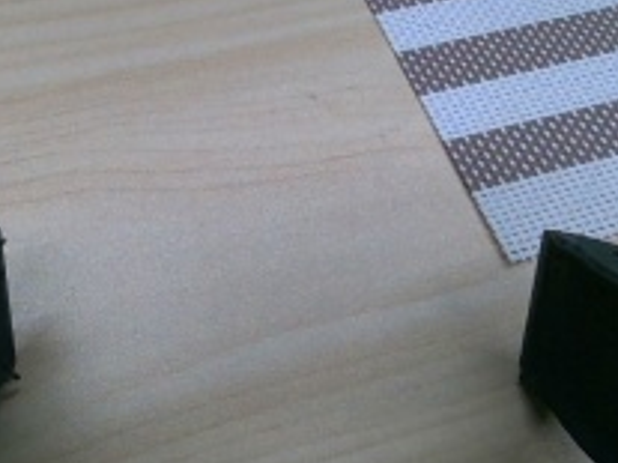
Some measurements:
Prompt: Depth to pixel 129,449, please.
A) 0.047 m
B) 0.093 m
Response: B

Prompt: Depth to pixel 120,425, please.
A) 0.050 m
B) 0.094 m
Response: B

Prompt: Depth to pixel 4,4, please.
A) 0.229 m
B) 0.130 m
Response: B

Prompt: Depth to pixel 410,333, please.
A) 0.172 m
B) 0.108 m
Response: B

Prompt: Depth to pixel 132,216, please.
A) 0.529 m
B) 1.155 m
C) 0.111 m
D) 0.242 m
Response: C

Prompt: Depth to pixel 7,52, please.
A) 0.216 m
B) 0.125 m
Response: B

